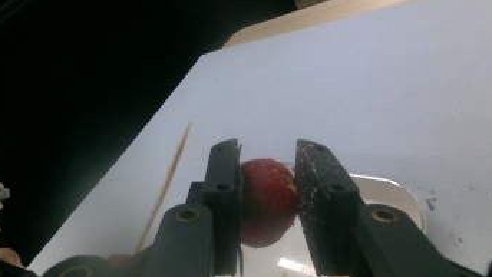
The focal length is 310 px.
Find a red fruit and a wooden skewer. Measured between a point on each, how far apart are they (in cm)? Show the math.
Red fruit: at (270, 188), depth ≈ 9.7 cm
Wooden skewer: at (181, 145), depth ≈ 41.3 cm
Gap across the image ≈ 8.7 cm
Depth gap = 41.3 − 9.7 = 31.6 cm
Distance = √(gap across the image² + depth gap²) = √(8.7² + 31.6²) = 32.8 cm
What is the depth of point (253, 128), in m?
0.34
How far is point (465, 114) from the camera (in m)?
0.20
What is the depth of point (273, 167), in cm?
10.6
